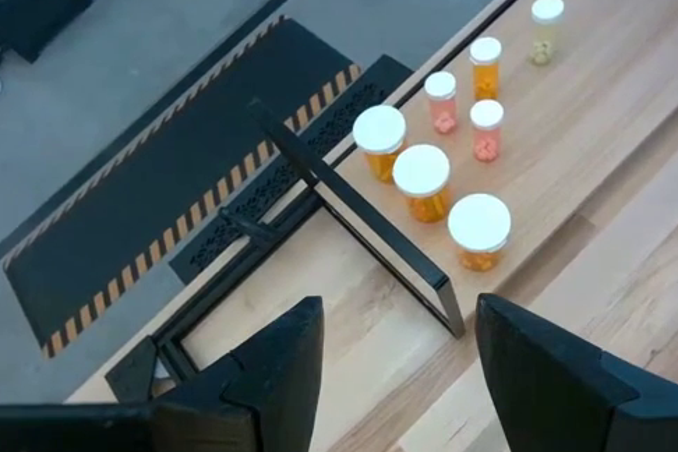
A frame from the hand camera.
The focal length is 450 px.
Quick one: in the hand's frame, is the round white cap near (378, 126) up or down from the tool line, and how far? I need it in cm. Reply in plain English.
Should be 1.3 cm up.
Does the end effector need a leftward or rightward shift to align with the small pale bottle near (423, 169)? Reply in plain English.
Confirmed: right.
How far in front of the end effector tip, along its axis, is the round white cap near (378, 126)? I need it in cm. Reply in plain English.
About 29.6 cm along the axis.
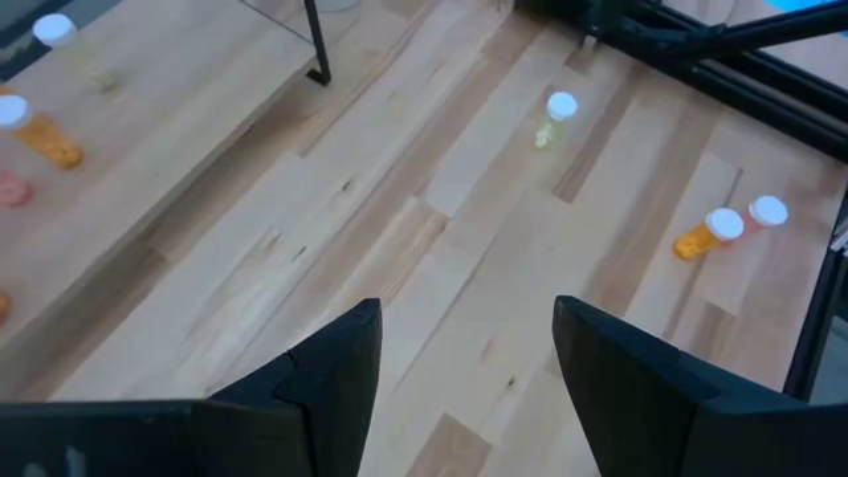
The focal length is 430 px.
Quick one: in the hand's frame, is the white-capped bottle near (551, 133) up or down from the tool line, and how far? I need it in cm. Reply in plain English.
Should be 1.1 cm up.
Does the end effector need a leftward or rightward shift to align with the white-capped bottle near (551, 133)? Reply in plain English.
Confirmed: right.
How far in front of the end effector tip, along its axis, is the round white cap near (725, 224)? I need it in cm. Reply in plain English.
About 23.8 cm along the axis.
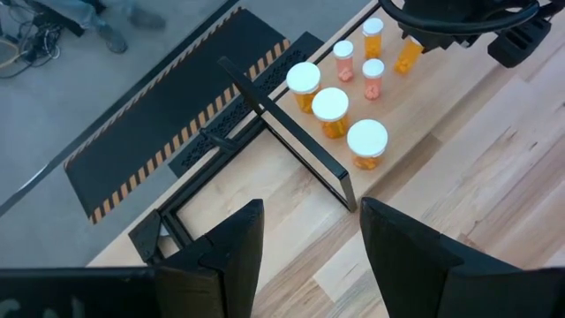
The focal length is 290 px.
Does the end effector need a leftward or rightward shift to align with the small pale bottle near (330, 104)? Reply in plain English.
Confirmed: right.
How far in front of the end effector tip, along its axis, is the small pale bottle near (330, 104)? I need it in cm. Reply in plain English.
About 26.0 cm along the axis.
